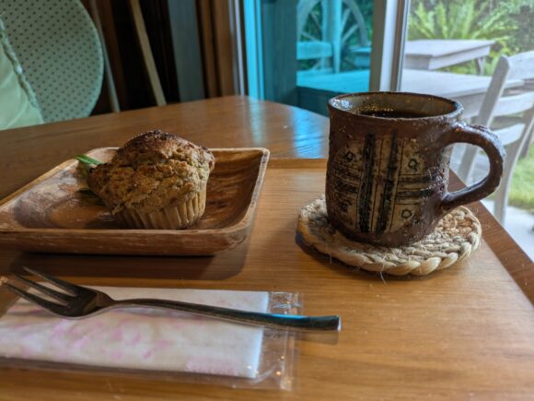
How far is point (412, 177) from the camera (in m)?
0.20
